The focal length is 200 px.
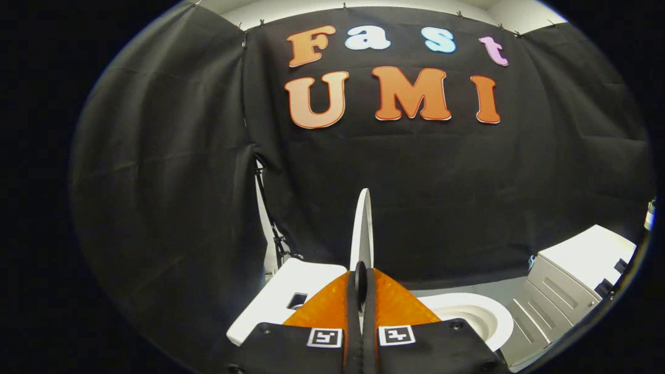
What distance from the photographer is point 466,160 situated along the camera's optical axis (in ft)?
3.015

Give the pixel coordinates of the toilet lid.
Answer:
(362, 224)

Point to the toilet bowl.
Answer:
(476,317)

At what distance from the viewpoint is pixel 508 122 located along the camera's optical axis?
799 mm

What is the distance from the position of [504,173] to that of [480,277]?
894 millimetres

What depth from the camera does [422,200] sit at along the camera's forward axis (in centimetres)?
103.1

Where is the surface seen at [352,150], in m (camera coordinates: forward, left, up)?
(1.058, -0.100, 0.223)

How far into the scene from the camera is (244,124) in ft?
3.634

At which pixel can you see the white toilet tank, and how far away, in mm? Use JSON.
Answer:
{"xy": [284, 295], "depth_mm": 390}

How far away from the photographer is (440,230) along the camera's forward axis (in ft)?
3.452

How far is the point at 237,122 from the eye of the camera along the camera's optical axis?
1.052 meters

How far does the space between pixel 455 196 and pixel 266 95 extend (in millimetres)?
1320

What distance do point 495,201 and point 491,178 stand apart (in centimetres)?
16.7

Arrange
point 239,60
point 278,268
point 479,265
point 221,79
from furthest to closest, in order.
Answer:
point 278,268, point 479,265, point 239,60, point 221,79

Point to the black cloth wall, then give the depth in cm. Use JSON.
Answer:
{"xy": [455, 196], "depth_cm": 98.1}

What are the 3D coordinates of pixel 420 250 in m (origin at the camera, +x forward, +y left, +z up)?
(1.122, -0.540, -0.460)

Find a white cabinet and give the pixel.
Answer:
[569, 286]

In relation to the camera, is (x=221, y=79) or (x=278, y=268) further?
(x=278, y=268)

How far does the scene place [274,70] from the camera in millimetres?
1043

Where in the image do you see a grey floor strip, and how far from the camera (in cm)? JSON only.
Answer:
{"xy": [486, 288], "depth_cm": 100.3}

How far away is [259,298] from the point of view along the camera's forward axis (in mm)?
366

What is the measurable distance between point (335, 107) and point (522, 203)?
1341 millimetres

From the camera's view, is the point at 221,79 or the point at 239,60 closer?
the point at 221,79
